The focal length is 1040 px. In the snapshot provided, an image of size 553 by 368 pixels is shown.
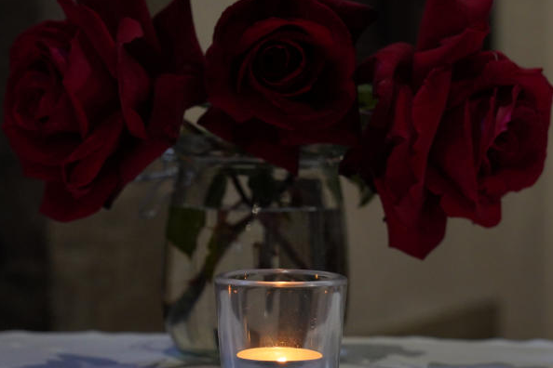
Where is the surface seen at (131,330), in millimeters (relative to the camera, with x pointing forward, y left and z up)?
(1776, 248, -252)

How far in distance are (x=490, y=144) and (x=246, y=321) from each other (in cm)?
22

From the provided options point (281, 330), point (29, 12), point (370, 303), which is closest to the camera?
point (281, 330)

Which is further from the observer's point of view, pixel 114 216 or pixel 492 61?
pixel 114 216

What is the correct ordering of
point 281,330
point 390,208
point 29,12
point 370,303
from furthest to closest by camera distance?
point 370,303 → point 29,12 → point 390,208 → point 281,330

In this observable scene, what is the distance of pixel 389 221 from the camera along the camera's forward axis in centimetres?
74

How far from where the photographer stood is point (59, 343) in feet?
3.22

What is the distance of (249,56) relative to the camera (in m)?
0.72

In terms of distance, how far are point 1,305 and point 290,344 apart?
124cm

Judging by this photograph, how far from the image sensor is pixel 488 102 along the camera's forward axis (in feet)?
2.39

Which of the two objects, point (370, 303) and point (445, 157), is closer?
point (445, 157)

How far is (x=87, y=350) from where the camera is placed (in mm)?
940

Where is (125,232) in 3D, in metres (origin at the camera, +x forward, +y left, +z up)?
(1.76, 0.26, -0.08)

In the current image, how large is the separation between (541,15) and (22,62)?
2.51 metres

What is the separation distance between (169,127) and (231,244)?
136 mm

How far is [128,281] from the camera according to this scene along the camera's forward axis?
177 cm

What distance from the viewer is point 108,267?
5.73ft

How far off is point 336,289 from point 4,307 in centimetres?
124

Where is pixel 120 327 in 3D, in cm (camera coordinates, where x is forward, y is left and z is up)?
(177, 27, -25)

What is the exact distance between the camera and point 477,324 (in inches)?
110

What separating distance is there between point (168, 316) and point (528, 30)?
232cm

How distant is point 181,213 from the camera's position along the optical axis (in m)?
0.85
